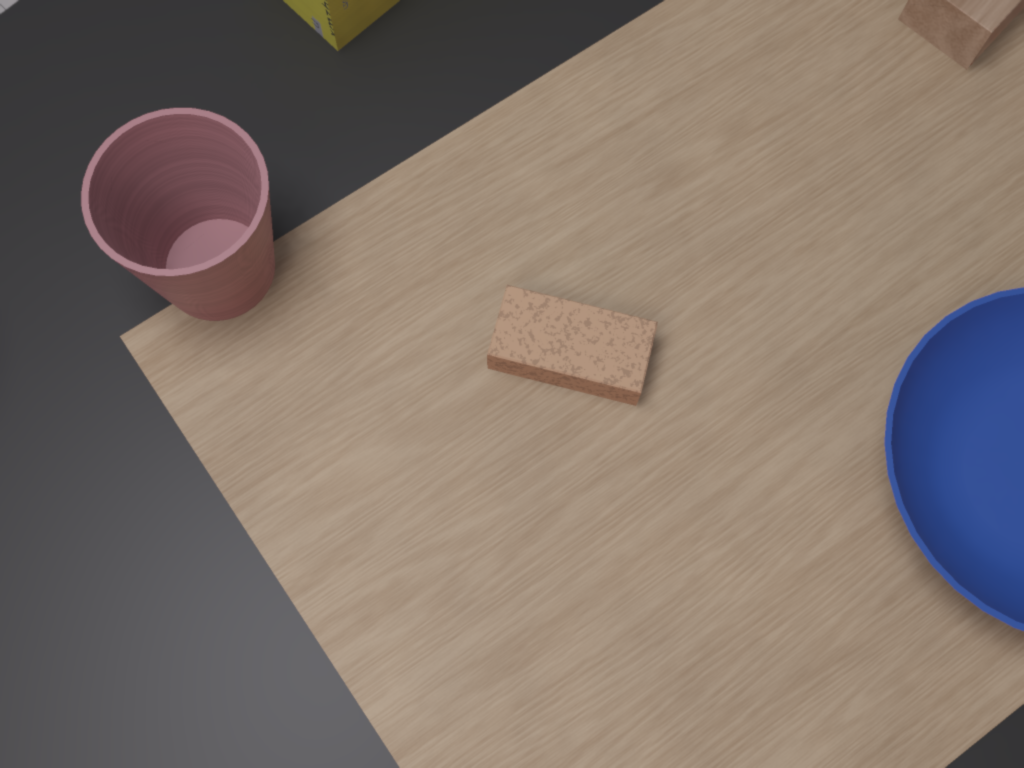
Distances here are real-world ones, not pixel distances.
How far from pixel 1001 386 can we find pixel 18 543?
1.546 ft

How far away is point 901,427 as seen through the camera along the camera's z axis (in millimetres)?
552

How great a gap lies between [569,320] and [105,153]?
0.723 feet

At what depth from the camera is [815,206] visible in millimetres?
613

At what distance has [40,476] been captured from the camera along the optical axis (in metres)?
0.567

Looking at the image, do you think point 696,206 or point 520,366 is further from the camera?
point 696,206

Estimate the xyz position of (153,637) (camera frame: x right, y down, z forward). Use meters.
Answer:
(-0.163, 0.115, 0.545)

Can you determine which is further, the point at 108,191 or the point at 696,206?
the point at 696,206

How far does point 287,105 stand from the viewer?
62.9 cm

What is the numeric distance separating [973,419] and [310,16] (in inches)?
15.46

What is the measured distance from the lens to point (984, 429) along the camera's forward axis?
0.574 meters

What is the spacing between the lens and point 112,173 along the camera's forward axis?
1.746 ft

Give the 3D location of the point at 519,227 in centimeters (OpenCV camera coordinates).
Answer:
(0.4, -7.9, 60.7)

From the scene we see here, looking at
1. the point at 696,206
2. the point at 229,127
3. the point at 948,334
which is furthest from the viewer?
the point at 696,206

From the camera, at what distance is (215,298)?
1.804 feet

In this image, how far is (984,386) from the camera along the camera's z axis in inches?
22.78

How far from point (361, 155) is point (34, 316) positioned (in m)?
0.181
